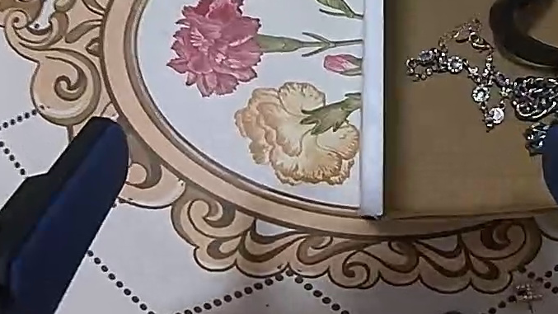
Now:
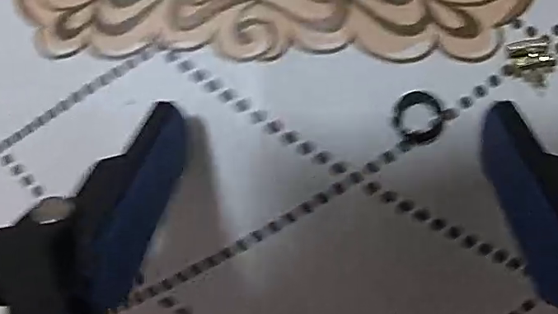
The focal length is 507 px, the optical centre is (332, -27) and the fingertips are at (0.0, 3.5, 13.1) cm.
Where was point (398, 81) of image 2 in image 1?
[443, 304]
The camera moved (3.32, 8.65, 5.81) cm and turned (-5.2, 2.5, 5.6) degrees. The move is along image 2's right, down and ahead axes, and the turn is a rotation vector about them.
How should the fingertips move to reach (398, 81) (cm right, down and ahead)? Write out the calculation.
In image 1: (443, 304)
Lens distortion: too large to triangulate
Depth by eye ≈ 12.6 cm
Right of the camera = (x - centre x) × depth / focal length = (398 - 332) × 12.6 / 507 = 1.6 cm
Down from the camera = (y - centre y) × depth / focal length = (81 - (-27)) × 12.6 / 507 = 2.7 cm
From the fingertips = (right, down, depth) - fingertips = (1.6, 2.7, 12.6) - (0.0, 3.5, 13.1) = (1.6, -0.8, -0.5) cm
Would the fingertips close on that exact spot? yes
